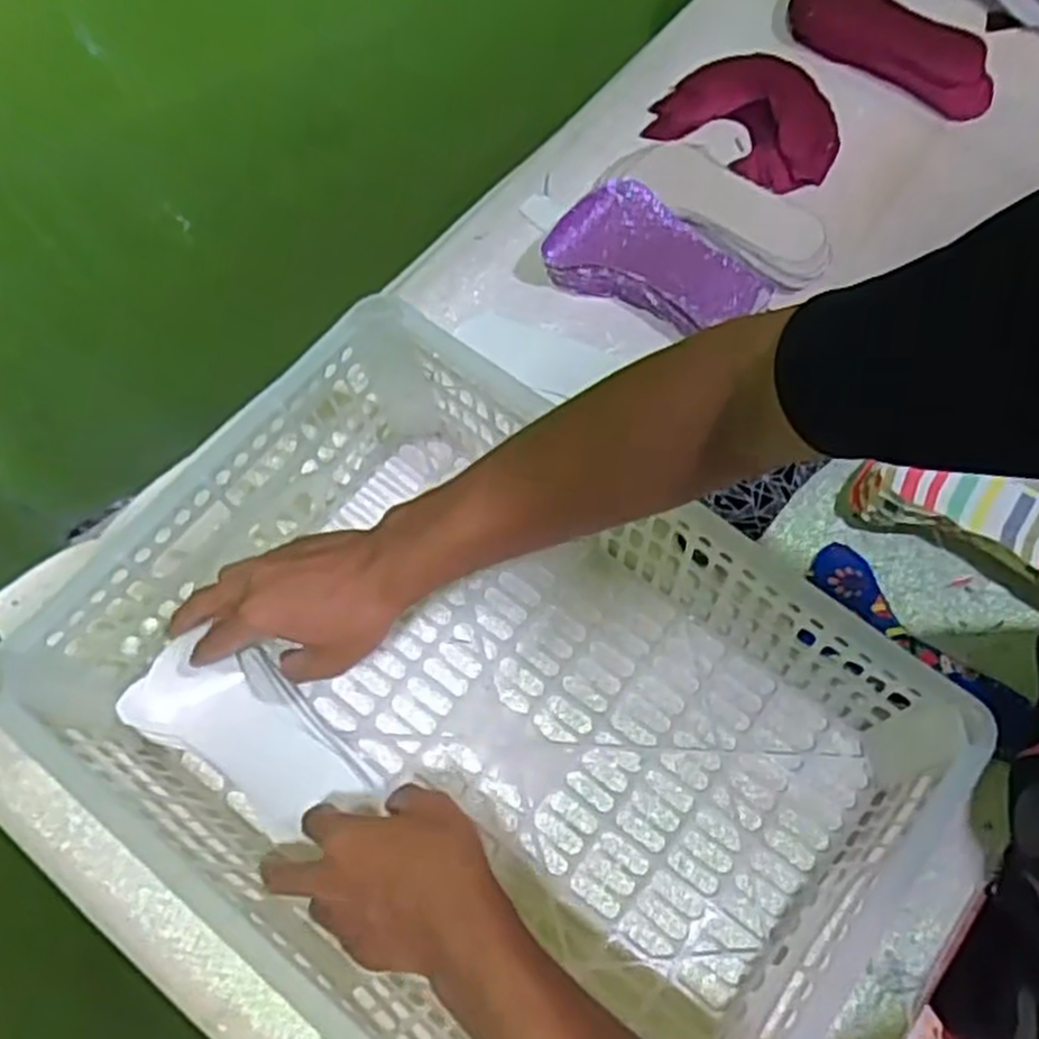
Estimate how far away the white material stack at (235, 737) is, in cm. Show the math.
Endpoints: (169, 643), (376, 806)
True size ~ 16.5 cm
Size in pixels = sqrt((376 - 169)**2 + (806 - 643)**2) = 263 px
Focal length ~ 890 px
Depth = focal length * true size / size in pixels = 890 * 16.5 / 263 = 55.8 cm
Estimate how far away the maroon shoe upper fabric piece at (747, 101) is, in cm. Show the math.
Endpoints: (659, 98), (830, 170)
True size ~ 16.2 cm
Size in pixels = sqrt((830 - 659)**2 + (170 - 98)**2) = 186 px
Depth = focal length * true size / size in pixels = 890 * 16.2 / 186 = 77.5 cm
